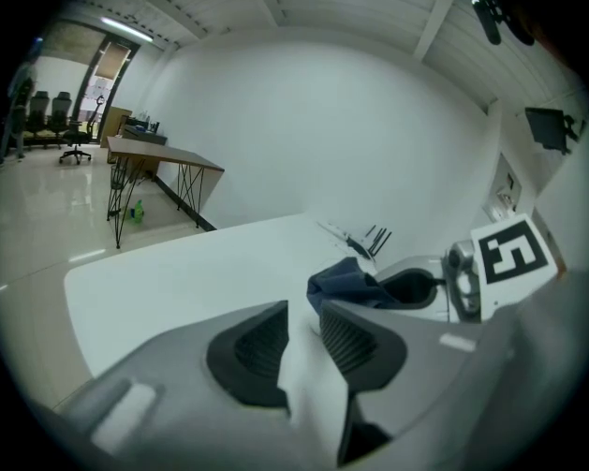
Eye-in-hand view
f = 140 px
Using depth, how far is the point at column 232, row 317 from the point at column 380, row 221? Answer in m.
1.144 metres.
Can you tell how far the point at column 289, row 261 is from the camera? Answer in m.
0.399 metres.
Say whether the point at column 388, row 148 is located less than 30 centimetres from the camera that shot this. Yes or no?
No.
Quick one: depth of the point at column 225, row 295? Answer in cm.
21.1 centimetres.
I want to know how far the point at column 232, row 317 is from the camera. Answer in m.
0.078 metres.
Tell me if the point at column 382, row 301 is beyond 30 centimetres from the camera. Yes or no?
No.
